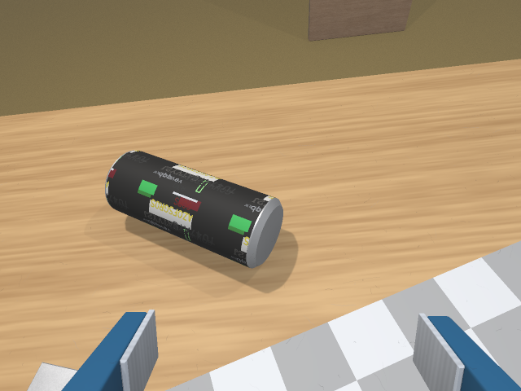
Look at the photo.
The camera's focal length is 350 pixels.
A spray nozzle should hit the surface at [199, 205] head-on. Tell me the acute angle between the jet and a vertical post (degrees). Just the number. 25
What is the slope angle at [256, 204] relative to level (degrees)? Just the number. 8
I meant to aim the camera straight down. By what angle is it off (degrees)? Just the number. 39
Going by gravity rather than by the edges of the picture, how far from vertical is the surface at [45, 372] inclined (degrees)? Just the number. 90
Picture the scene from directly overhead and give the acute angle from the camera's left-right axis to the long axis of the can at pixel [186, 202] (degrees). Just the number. 27
